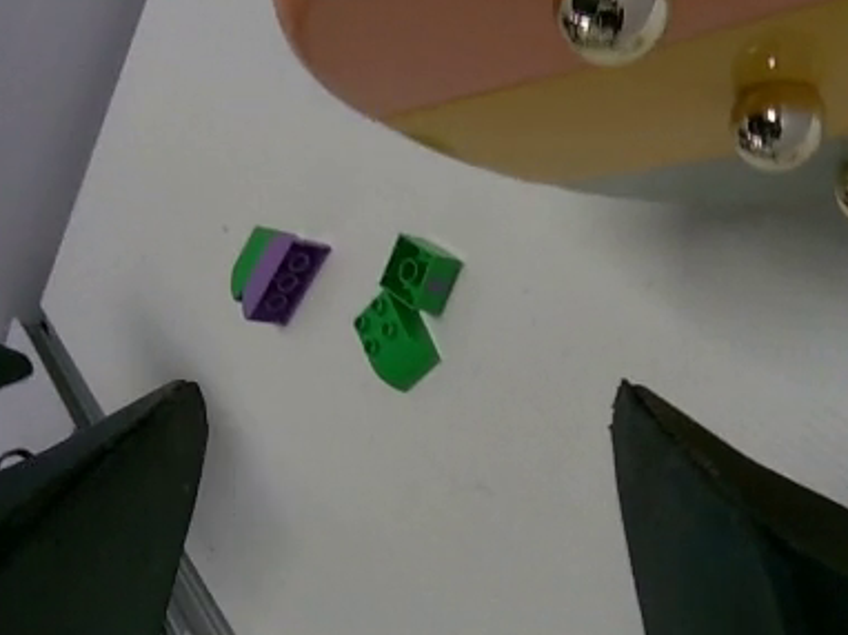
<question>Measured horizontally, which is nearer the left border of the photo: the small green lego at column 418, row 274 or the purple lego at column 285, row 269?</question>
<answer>The purple lego.</answer>
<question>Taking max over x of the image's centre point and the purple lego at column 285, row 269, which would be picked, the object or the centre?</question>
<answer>The centre.</answer>
